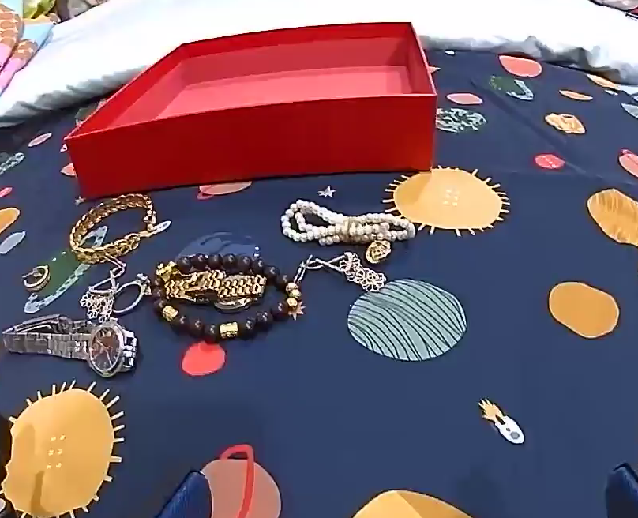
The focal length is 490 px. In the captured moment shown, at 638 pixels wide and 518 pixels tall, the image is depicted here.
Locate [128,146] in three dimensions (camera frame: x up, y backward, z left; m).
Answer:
(0.075, -0.294, 0.124)

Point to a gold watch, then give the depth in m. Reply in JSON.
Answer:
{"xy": [220, 296], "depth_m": 0.219}

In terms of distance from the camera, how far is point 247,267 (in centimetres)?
23.4

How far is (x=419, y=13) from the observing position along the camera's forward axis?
1.918 feet

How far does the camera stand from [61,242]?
288 mm

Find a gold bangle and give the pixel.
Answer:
[111,227]

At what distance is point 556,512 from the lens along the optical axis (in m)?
0.127

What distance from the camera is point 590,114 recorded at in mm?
377

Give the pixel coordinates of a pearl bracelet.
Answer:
[340,223]

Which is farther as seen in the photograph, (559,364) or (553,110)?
(553,110)

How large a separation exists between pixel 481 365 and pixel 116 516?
0.150 m

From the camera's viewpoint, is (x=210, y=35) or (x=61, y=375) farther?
(x=210, y=35)

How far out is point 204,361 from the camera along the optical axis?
198 millimetres

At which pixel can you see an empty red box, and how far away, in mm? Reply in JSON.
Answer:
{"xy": [265, 110], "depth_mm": 275}

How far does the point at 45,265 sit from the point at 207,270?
0.392 feet

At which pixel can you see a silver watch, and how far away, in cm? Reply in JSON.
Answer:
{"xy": [75, 339], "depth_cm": 21.0}

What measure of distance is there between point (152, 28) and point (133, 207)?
469mm

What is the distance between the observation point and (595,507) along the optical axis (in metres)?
0.125

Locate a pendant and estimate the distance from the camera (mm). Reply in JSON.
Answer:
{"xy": [363, 272], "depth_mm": 229}

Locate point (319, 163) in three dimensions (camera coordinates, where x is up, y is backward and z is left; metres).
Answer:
(0.058, -0.296, 0.001)

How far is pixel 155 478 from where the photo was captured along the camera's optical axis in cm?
15.7

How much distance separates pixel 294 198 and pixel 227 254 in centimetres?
5.6
